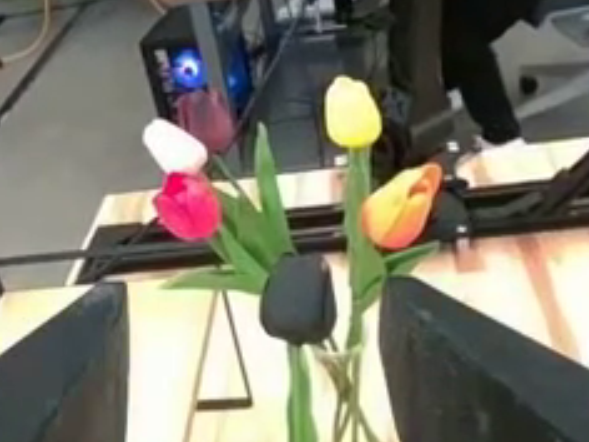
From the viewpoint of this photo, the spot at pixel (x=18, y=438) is 0.06 m away.
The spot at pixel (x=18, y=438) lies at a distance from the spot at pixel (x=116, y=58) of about 4.19 m.
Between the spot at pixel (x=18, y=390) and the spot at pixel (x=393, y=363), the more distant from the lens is the spot at pixel (x=393, y=363).
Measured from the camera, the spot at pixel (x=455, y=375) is 0.09 m away.
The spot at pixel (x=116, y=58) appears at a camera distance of 4.06 m.
